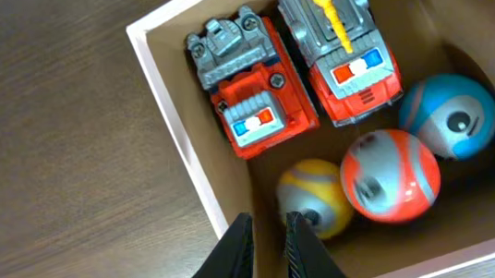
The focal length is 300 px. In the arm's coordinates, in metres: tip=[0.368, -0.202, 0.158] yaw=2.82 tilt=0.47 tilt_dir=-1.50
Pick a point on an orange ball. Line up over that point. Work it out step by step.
Orange ball: pixel (389, 176)
Going straight down, the gripper lands at: (304, 165)
Error right in the picture ≈ 0.054 m
Error up in the picture ≈ -0.001 m
Picture right, in the arm's axes = (cos(yaw), sin(yaw)) = (cos(2.82), sin(2.82)) = (-0.949, 0.316)
Picture up, in the arm's axes = (-sin(yaw), cos(yaw)) = (-0.316, -0.949)
Move = error right × picture right + error up × picture up = 0.054 × (-0.949, 0.316) + (-0.001) × (-0.316, -0.949) = (-0.051, 0.018) m
Goal = tip + move = (0.368, -0.202) + (-0.051, 0.018) = (0.317, -0.184) m
Length of the move = √((-0.051)² + 0.018²) = 0.054 m
Lined up already (within 0.02 m)? 0.054 ≥ 0.02, so no
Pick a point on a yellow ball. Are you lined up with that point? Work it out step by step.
Yellow ball: pixel (312, 197)
Going straight down, the gripper lands at: (304, 165)
Error right in the picture ≈ 0.007 m
Error up in the picture ≈ -0.020 m
Picture right, in the arm's axes = (cos(yaw), sin(yaw)) = (cos(2.82), sin(2.82)) = (-0.949, 0.316)
Picture up, in the arm's axes = (-sin(yaw), cos(yaw)) = (-0.316, -0.949)
Move = error right × picture right + error up × picture up = 0.007 × (-0.949, 0.316) + (-0.020) × (-0.316, -0.949) = (0.000, 0.021) m
Goal = tip + move = (0.368, -0.202) + (0.000, 0.021) = (0.368, -0.181) m
Length of the move = √(0.000² + 0.021²) = 0.021 m
Lined up (within 0.02 m)? 0.021 ≥ 0.02, so no
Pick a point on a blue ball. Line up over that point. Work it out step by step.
Blue ball: pixel (452, 116)
Going straight down, the gripper lands at: (304, 165)
Error right in the picture ≈ 0.095 m
Error up in the picture ≈ 0.036 m
Picture right, in the arm's axes = (cos(yaw), sin(yaw)) = (cos(2.82), sin(2.82)) = (-0.949, 0.316)
Picture up, in the arm's axes = (-sin(yaw), cos(yaw)) = (-0.316, -0.949)
Move = error right × picture right + error up × picture up = 0.095 × (-0.949, 0.316) + 0.036 × (-0.316, -0.949) = (-0.102, -0.004) m
Goal = tip + move = (0.368, -0.202) + (-0.102, -0.004) = (0.266, -0.206) m
Length of the move = √((-0.102)² + (-0.004)²) = 0.102 m
Lined up already (within 0.02 m)? 0.102 ≥ 0.02, so no
